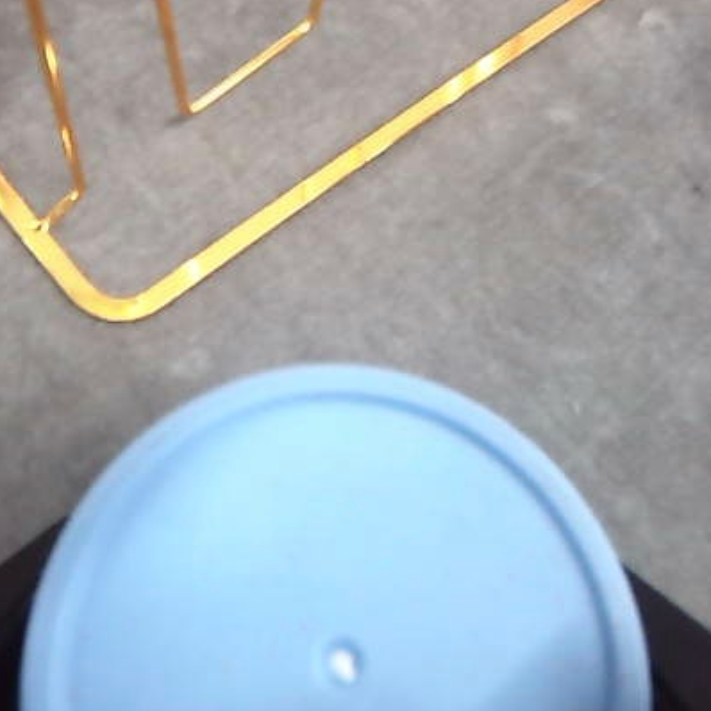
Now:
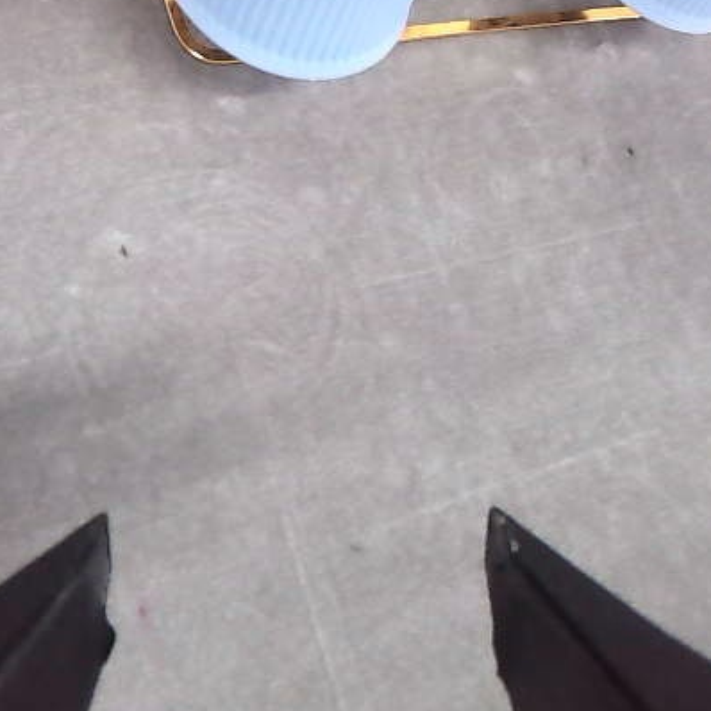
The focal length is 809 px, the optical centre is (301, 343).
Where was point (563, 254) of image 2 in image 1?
out of view
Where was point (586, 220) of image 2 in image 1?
out of view
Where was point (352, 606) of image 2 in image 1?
out of view
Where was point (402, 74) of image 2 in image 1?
[402, 196]
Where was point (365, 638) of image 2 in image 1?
out of view
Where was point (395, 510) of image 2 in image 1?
out of view
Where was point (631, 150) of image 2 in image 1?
out of view
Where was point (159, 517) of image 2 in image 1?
out of view
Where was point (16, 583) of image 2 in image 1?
on the gripper
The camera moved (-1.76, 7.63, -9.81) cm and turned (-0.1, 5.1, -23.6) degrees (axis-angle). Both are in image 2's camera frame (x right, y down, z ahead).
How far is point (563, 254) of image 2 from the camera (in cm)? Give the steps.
Match in image 1: out of view, so can't triangulate
Depth by eye ≈ 32.0 cm
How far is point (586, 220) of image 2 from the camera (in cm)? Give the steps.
Match in image 1: out of view, so can't triangulate
Depth by eye ≈ 32.8 cm
